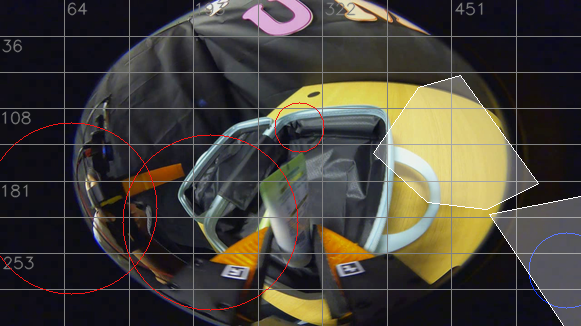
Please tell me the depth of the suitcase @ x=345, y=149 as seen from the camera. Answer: 25.6 centimeters.
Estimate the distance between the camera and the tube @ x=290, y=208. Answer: 9.8 centimeters.
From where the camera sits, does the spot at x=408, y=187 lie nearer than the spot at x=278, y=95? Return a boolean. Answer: True
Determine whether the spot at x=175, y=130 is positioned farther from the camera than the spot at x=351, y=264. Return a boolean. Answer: True
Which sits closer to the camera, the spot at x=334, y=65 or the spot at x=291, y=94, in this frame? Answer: The spot at x=334, y=65.
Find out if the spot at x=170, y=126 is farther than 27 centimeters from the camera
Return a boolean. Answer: True
